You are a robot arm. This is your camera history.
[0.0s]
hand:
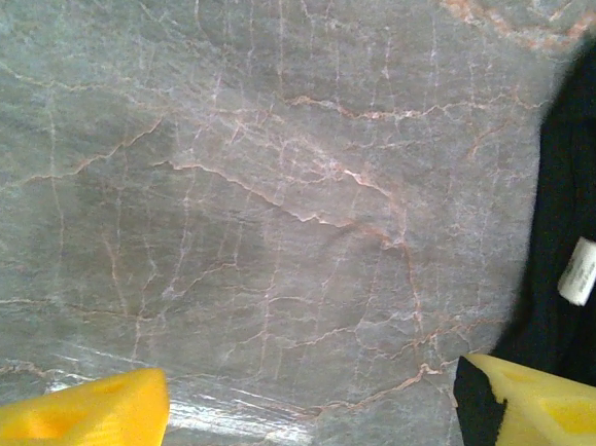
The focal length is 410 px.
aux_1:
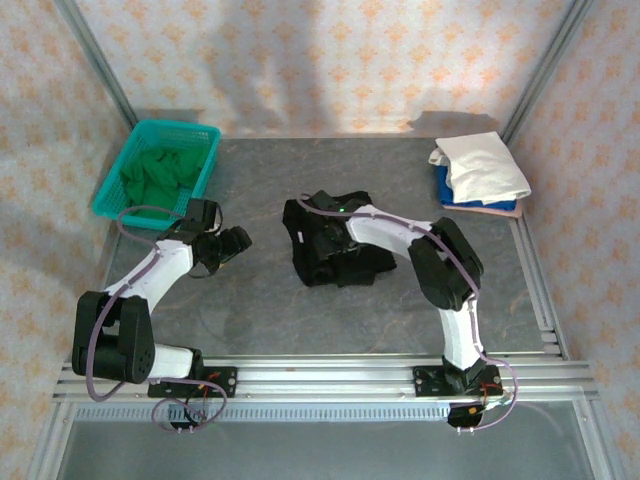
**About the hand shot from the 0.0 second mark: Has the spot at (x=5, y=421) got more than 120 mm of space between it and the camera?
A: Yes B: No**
B

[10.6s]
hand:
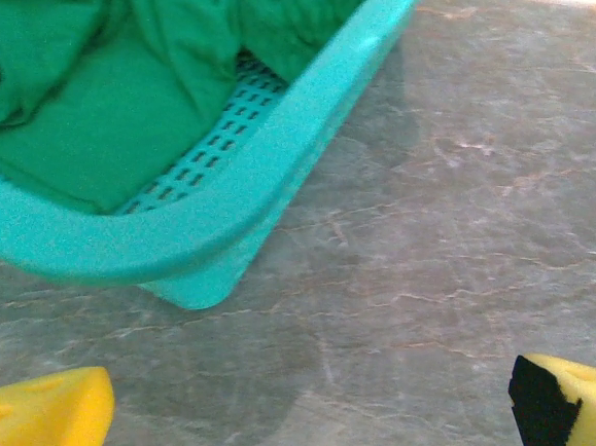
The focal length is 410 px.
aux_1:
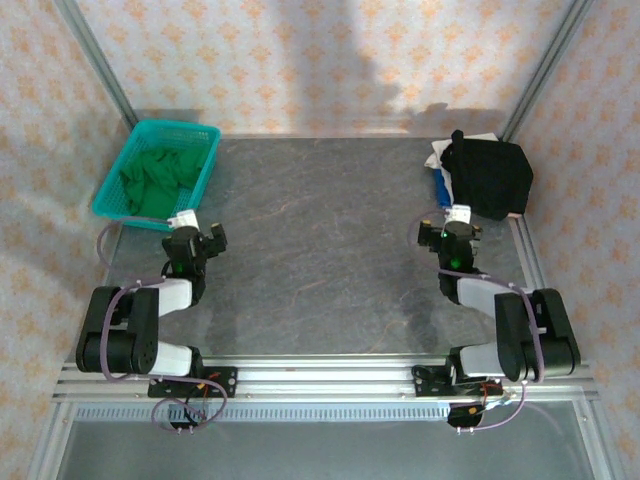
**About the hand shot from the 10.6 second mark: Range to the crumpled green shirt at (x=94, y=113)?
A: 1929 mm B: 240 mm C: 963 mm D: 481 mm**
B

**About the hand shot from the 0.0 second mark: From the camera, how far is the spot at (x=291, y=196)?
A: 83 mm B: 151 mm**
B

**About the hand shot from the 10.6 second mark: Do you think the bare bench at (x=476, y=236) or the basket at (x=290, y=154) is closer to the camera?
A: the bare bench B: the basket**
B

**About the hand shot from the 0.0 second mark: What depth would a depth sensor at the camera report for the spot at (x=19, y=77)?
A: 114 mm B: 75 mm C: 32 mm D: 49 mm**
A

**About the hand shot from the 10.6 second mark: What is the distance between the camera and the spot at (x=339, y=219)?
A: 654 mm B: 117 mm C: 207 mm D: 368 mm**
C

